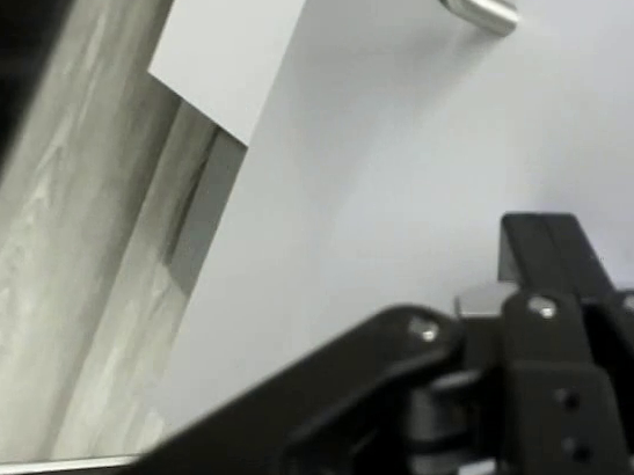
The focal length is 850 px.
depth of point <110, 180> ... 97.6 cm
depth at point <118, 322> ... 106.4 cm
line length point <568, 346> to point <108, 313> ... 97.7 cm
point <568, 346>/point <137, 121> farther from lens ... point <137, 121>
